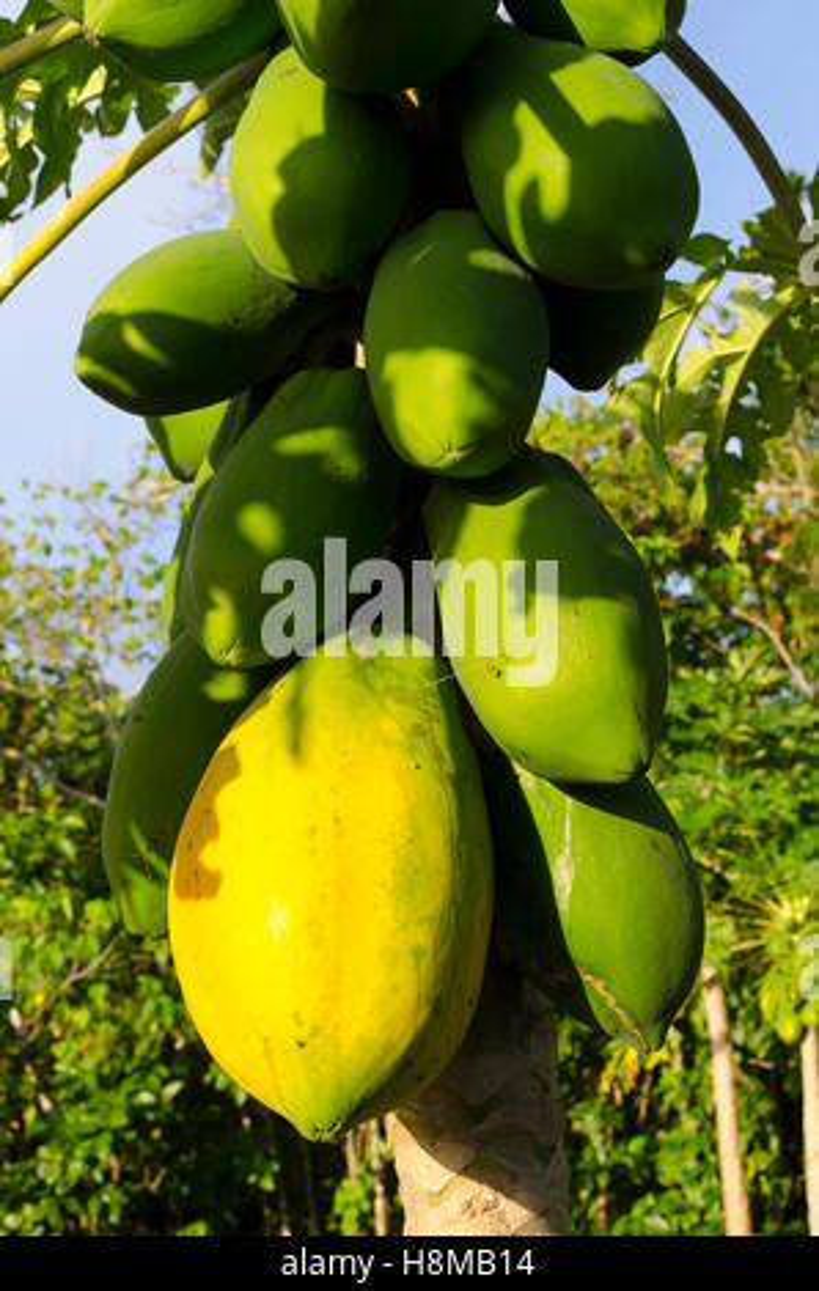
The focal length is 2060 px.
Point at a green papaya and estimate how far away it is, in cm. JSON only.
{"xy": [548, 619], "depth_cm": 113.3}
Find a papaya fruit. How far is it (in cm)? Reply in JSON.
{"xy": [333, 891], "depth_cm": 107.3}
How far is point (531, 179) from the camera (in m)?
1.180
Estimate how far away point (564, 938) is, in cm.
115.9
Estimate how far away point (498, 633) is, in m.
1.144
